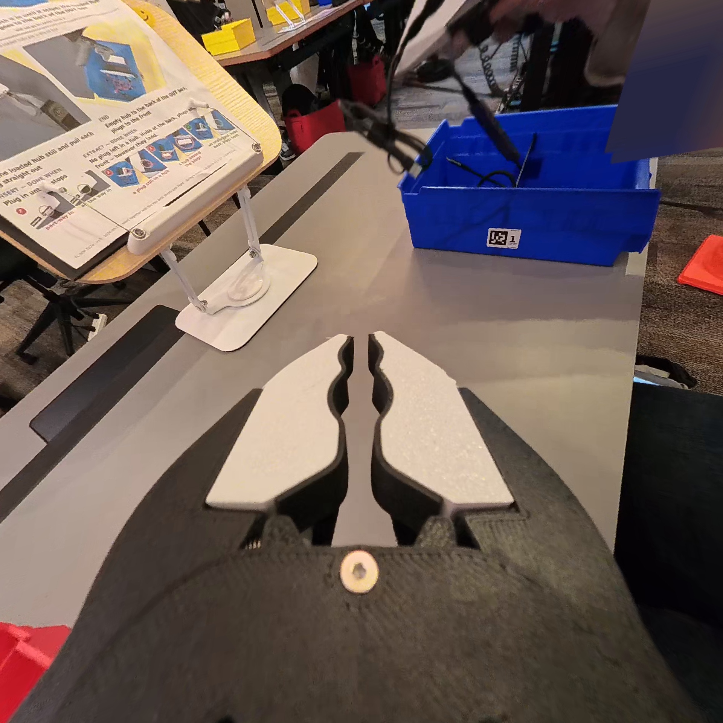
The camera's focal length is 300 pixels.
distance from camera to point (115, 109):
13.4 in.
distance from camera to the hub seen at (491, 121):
14.3 in.
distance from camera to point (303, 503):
2.6 in.
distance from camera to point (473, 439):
3.0 in.
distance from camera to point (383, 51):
134.3 in.
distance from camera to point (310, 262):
20.6 in.
